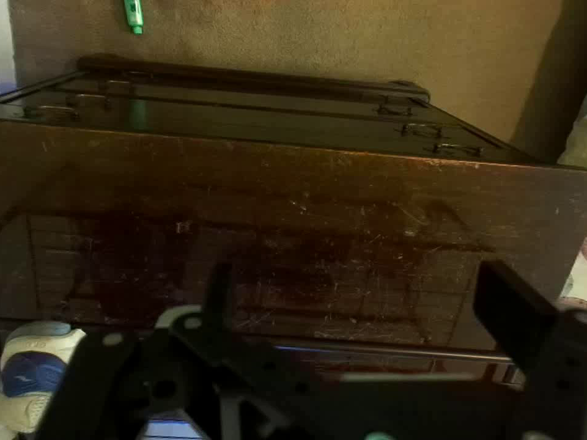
- the point at [546, 123] rearward offset from the point at [177, 377]: 116.0 cm.
- depth to the point at [154, 38]: 111.2 cm.
- the point at [575, 349] depth from viewpoint: 9.9 cm.
- the point at [542, 304] depth from viewpoint: 13.1 cm.
- Euclidean distance the point at [251, 230] to the point at [542, 304]: 48.1 cm.
- depth at the point at [251, 230]: 59.4 cm.
- direct distance the point at [242, 18]–the point at [575, 349]: 116.1 cm.
